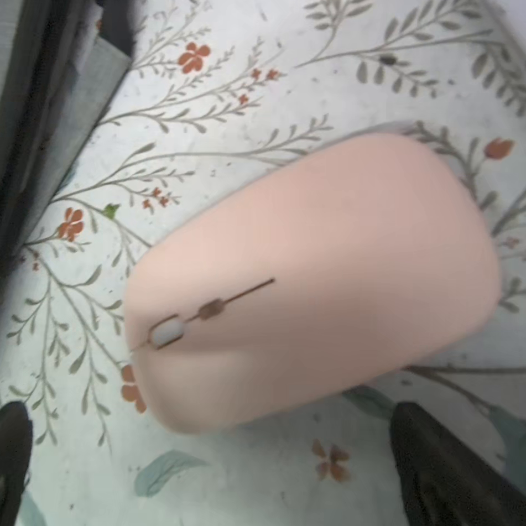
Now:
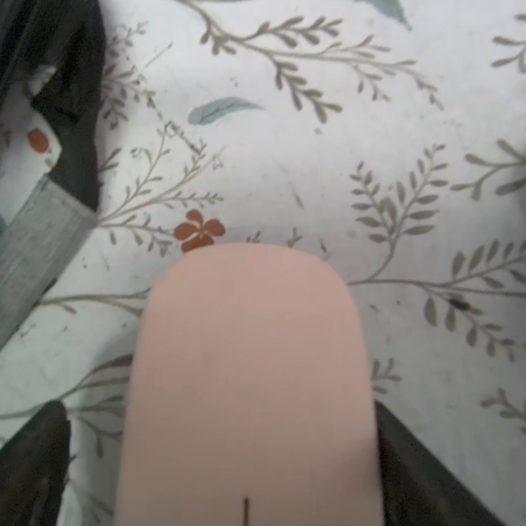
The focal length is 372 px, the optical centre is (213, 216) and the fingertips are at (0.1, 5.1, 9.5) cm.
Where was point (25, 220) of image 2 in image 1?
[88, 67]
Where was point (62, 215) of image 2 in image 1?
[107, 58]
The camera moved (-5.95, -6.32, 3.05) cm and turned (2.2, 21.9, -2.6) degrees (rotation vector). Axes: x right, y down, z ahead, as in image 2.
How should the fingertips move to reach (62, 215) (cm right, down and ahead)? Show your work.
Same point in image 1: (107, 58)
Lens distortion: small, but non-square pixels can throw off triangulation
Estimated depth ≈ 11.1 cm
Right of the camera = (x − centre x) × depth / focal length = (62 − 213) × 11.1 / 372 = -4.5 cm
Down from the camera = (y − centre y) × depth / focal length = (215 − 216) × 11.1 / 372 = 0.0 cm
From the fingertips = (right, down, depth) − fingertips = (-4.5, 0.0, 11.1) − (0.1, 5.1, 9.5) = (-4.6, -5.1, 1.6) cm
Between the fingers? no
